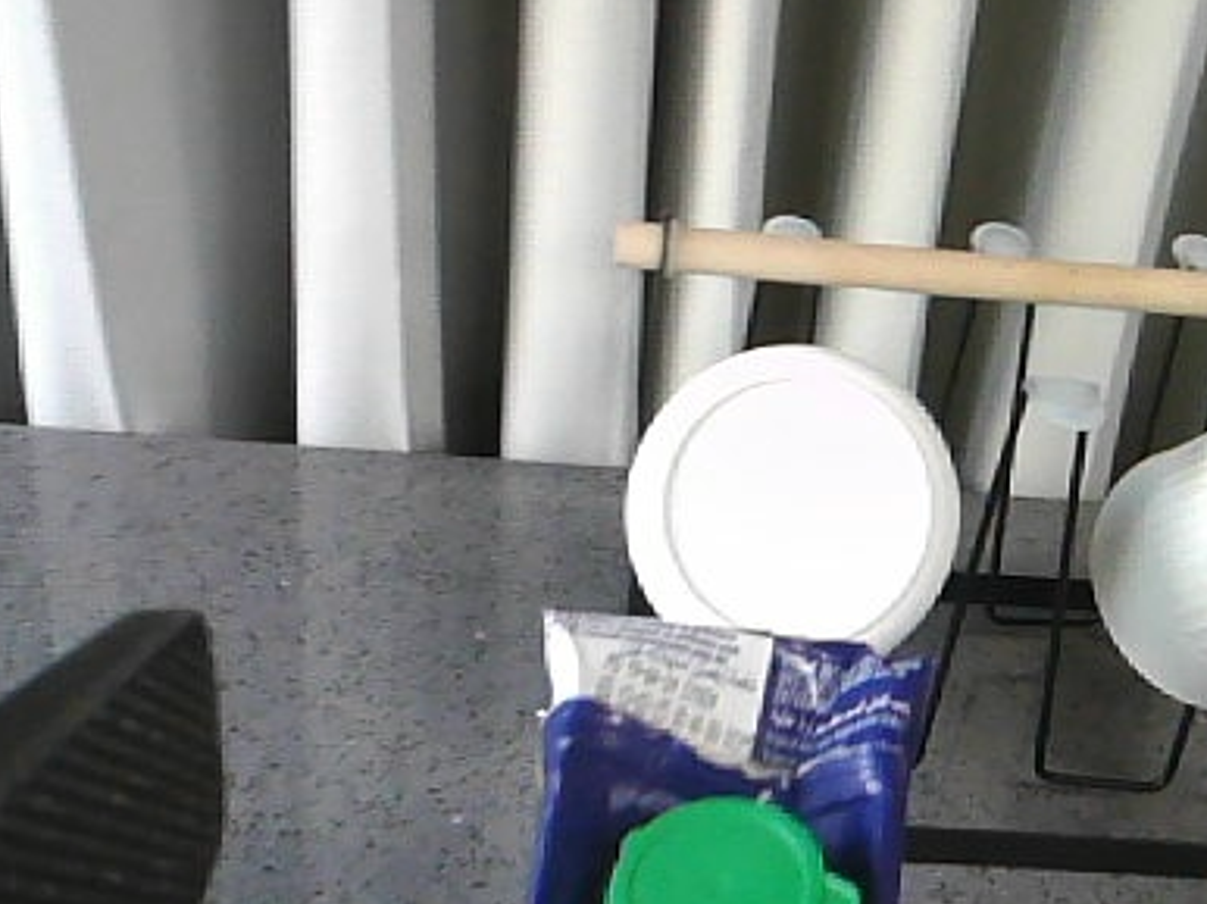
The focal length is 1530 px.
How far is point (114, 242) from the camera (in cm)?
58.4
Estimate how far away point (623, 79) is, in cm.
56.1
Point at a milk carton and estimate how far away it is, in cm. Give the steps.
Pixel: (720, 889)
Endpoints: (537, 865), (896, 891)
Size in pixels = √((896 - 537)² + (891 - 865)²) = 360 px
Physical size ≈ 5.2 cm
Distance = focal length × physical size / size in pixels = 1530 × 5.2 / 360 = 22.1 cm
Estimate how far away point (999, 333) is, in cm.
59.1
